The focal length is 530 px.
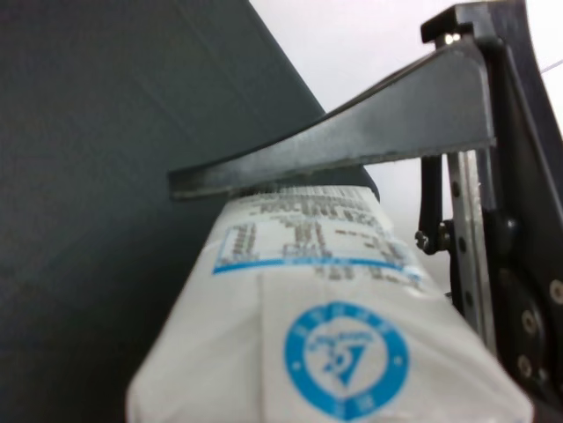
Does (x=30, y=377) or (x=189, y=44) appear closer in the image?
(x=30, y=377)

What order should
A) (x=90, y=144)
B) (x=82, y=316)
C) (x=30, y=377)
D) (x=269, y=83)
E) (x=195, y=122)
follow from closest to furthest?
(x=30, y=377)
(x=82, y=316)
(x=90, y=144)
(x=195, y=122)
(x=269, y=83)

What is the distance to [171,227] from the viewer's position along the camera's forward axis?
46.6 cm

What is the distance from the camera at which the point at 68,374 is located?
1.207 ft

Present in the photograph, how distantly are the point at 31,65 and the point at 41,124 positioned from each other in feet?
0.17

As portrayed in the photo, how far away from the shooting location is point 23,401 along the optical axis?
343 mm

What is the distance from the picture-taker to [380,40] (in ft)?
2.03

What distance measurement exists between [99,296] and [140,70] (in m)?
0.21

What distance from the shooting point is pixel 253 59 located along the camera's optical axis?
610 mm

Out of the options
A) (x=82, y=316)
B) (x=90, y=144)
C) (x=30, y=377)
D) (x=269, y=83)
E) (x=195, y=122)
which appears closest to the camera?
(x=30, y=377)

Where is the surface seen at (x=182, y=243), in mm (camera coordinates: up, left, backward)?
(-31, 86, -469)

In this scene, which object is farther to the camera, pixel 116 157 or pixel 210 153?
pixel 210 153

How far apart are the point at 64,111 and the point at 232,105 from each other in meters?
0.18

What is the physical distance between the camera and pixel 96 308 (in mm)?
396

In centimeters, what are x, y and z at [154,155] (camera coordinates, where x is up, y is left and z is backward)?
(4.7, 11.2, -47.4)

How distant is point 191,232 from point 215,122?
0.12 metres

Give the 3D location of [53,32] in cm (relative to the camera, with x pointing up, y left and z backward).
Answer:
(14.5, 18.8, -44.7)

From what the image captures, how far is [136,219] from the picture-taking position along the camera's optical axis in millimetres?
443

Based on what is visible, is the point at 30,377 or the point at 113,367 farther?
the point at 113,367

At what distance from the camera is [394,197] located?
0.75 meters

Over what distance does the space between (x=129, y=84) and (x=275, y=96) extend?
19.3 cm

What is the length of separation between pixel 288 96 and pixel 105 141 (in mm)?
261

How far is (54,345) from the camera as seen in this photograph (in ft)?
1.21
